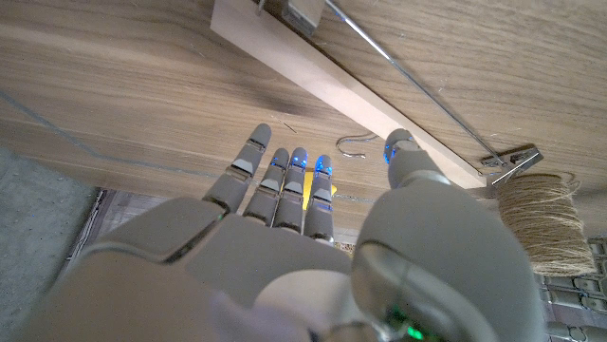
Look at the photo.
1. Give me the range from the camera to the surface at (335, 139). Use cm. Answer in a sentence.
The camera is separated from the surface at (335, 139) by 26.0 cm.
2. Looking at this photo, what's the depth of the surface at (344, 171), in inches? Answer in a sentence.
The surface at (344, 171) has a depth from the camera of 13.1 in.
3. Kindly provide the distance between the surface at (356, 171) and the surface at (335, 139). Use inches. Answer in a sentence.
From the surface at (356, 171) to the surface at (335, 139) it is 3.4 in.
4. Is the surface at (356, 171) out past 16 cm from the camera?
Yes
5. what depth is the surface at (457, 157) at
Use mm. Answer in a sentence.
Along the camera's viewing axis, the surface at (457, 157) is 250 mm out.
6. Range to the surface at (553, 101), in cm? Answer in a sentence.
The estimated depth of the surface at (553, 101) from the camera is 17.5 cm.
